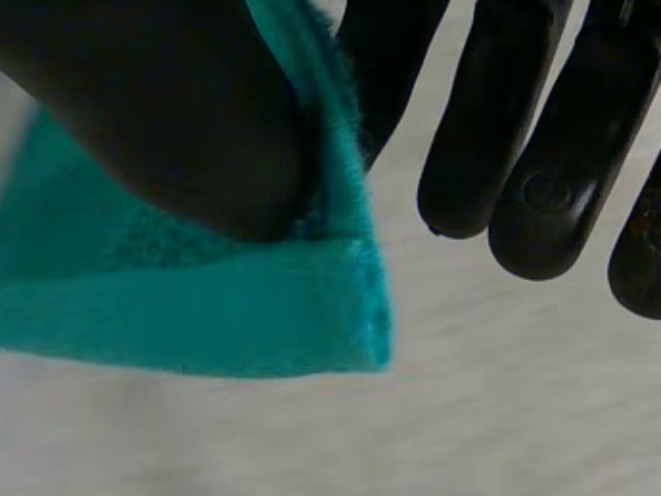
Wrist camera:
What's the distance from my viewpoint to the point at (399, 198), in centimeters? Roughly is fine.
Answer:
Approximately 55 cm.
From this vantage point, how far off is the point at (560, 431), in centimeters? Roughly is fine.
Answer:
Approximately 53 cm.
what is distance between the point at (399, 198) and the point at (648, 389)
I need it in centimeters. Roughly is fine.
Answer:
Approximately 23 cm.
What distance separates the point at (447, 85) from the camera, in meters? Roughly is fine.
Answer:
Approximately 0.55 m.
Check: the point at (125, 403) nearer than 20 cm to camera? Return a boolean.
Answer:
False
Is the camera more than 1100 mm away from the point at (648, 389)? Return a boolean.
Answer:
False
